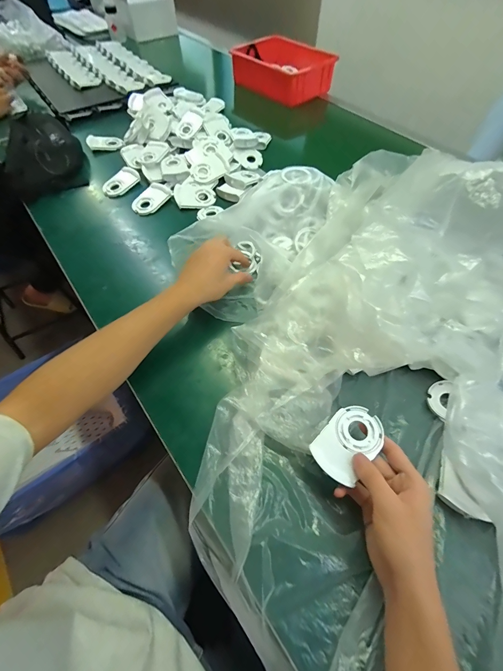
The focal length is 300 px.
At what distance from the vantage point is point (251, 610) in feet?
0.890

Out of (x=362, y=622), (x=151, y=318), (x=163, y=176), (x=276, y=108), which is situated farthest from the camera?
(x=276, y=108)

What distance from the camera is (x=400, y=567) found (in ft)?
0.823

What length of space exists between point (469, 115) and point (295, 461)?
160.5 centimetres

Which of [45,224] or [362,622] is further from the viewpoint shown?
[45,224]

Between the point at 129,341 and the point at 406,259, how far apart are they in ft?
1.074

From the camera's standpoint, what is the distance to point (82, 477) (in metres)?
0.972

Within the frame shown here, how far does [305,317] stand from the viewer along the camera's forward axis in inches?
16.32

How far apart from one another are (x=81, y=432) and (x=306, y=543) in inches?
43.46

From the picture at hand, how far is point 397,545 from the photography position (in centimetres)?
25.8

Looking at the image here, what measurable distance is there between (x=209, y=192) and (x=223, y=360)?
0.418 meters

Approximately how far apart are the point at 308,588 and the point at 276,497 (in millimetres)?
84

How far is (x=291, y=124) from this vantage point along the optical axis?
3.375ft

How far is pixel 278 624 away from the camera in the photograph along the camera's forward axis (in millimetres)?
280

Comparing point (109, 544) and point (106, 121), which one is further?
point (106, 121)

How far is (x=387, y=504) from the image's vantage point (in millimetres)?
272

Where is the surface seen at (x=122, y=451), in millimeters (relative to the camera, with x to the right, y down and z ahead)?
(-444, 400, 1032)

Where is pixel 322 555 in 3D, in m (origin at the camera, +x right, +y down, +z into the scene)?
(0.071, 0.219, 0.298)

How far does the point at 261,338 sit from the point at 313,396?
0.320ft

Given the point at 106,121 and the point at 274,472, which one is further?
the point at 106,121

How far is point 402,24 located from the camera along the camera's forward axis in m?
1.209

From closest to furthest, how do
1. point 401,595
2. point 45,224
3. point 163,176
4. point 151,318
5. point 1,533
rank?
1. point 401,595
2. point 151,318
3. point 45,224
4. point 163,176
5. point 1,533

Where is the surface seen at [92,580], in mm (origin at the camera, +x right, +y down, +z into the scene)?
(-203, 311, 381)
